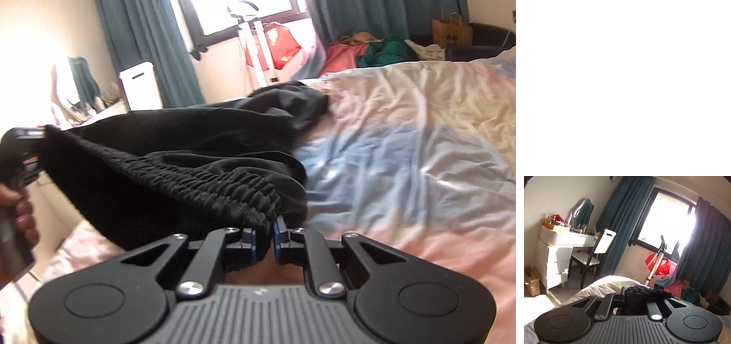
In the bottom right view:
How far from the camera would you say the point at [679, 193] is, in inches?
56.9 inches, roughly.
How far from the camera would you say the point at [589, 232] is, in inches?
61.4 inches, roughly.
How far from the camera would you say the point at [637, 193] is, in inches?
62.1 inches, roughly.
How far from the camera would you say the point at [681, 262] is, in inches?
56.4 inches, roughly.
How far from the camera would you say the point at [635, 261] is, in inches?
72.9 inches, roughly.
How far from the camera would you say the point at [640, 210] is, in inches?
65.2 inches, roughly.
